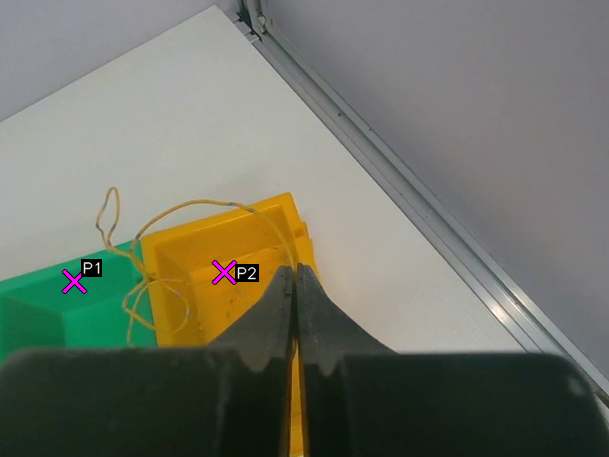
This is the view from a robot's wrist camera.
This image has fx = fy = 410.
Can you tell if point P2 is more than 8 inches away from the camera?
yes

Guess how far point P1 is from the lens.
about 12.3 inches

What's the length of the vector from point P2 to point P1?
about 4.7 inches

